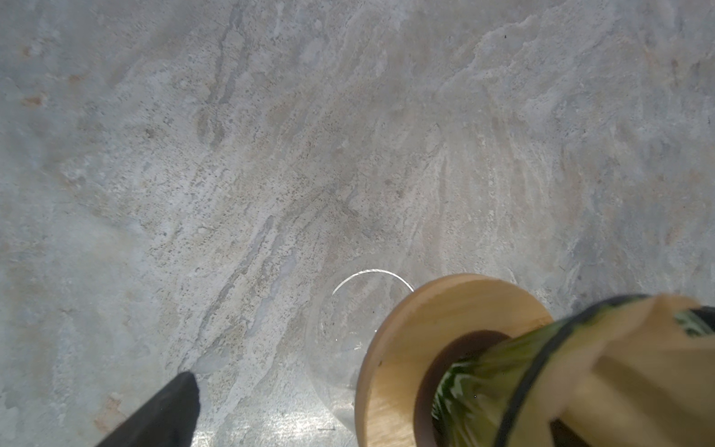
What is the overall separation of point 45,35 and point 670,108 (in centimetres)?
57.0

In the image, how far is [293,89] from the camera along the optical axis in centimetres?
22.4

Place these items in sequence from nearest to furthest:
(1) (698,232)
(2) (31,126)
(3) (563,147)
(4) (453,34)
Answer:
1. (2) (31,126)
2. (4) (453,34)
3. (3) (563,147)
4. (1) (698,232)

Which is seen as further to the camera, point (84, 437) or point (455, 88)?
point (455, 88)

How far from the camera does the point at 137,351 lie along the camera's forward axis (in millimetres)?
197

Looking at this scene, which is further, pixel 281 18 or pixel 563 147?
pixel 563 147

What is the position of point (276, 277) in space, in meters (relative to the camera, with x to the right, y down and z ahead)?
(-0.060, 0.037, 0.223)

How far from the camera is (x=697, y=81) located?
36.4 cm

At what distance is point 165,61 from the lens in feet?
0.65

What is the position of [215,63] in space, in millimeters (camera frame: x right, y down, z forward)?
(-101, -105, 207)

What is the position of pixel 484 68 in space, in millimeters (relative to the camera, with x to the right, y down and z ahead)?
(114, -131, 276)

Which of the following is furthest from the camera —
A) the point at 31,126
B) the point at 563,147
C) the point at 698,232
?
the point at 698,232

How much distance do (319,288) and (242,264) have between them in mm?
59

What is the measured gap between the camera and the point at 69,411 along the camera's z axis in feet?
0.61

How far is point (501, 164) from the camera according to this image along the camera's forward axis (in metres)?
0.28

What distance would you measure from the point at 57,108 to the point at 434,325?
248 millimetres

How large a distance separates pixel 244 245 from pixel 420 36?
0.706 ft

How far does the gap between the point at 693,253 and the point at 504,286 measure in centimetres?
39.6

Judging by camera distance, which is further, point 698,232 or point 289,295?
point 698,232

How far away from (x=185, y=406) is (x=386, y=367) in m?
0.07

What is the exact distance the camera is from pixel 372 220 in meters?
0.24

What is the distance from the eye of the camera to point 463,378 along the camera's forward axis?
0.11 metres

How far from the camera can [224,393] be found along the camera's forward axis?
0.700ft
